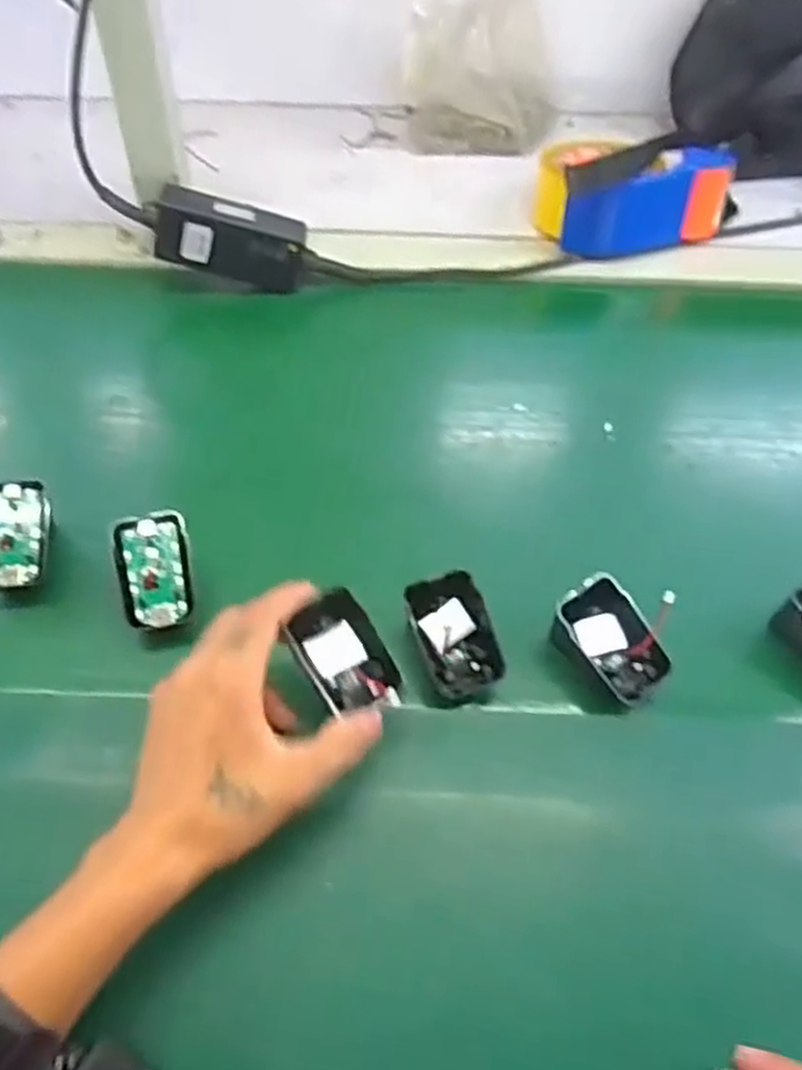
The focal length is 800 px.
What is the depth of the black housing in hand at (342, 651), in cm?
41.8
